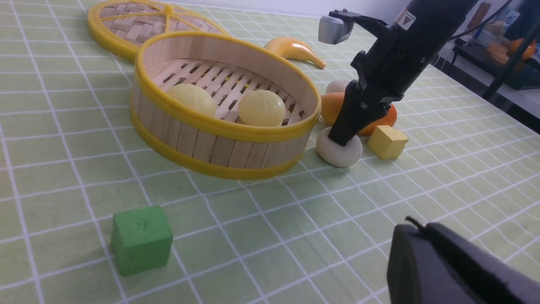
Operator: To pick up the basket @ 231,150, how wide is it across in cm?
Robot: 19.6 centimeters
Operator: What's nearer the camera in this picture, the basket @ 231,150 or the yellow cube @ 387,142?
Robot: The basket
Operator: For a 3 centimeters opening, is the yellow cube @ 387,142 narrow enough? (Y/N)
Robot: N
